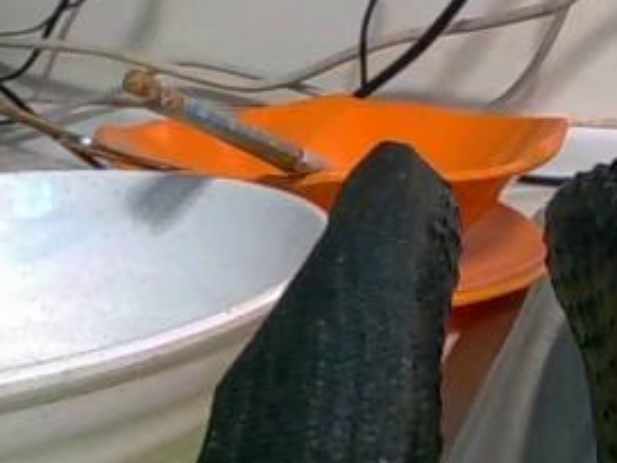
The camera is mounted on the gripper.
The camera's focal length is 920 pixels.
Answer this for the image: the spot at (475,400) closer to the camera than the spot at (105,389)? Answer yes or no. No
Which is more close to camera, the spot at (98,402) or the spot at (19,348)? The spot at (98,402)
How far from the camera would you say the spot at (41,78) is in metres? Roughly 0.695 meters
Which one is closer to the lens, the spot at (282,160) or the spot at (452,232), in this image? The spot at (452,232)
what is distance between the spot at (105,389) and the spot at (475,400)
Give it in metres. Roughly 0.170 meters
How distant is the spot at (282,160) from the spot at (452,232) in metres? Roughly 0.217 meters
